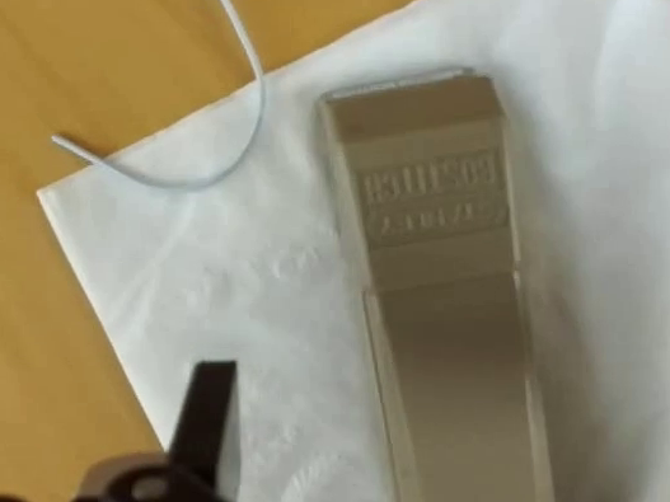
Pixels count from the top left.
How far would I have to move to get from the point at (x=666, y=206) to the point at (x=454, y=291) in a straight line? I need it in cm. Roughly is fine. 6 centimetres
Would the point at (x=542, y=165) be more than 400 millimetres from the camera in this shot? No.
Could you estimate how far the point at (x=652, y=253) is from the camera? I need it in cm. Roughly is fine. Depth: 21 centimetres.
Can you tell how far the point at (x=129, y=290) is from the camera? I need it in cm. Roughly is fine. Around 23 centimetres.
